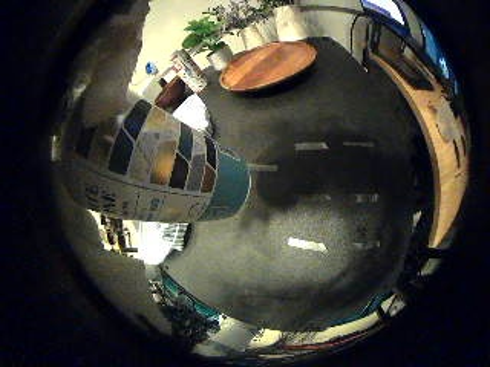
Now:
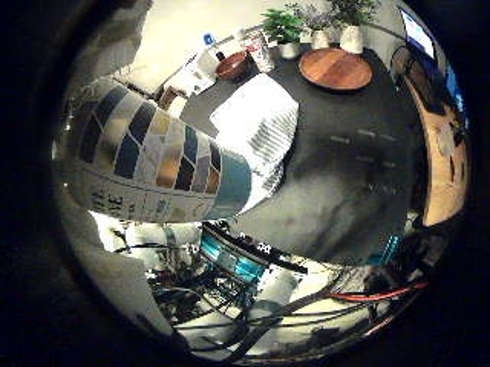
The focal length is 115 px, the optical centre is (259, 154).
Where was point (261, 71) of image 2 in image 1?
[193, 91]
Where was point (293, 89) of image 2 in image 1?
[218, 105]
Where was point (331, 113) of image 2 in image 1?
[252, 128]
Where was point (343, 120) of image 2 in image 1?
[270, 133]
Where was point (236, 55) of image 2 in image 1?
[175, 80]
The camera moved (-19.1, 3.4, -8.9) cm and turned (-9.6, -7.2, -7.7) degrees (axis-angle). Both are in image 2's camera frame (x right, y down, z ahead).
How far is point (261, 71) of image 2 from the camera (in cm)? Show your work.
Match in image 1: (193, 91)
Lens distortion: too large to triangulate
Depth by eye ≈ 47.2 cm
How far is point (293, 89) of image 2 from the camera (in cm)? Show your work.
Match in image 1: (218, 105)
Lens distortion: too large to triangulate
Depth by eye ≈ 38.0 cm
